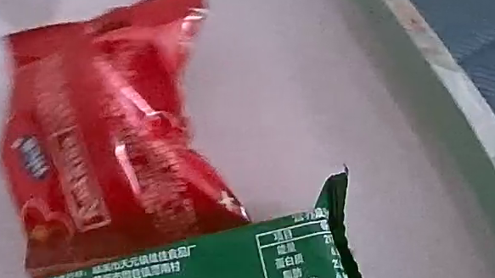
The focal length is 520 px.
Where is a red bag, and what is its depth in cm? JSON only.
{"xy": [107, 176], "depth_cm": 13.0}
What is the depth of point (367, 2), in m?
0.152
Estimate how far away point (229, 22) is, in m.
0.178
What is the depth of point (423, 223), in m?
0.149
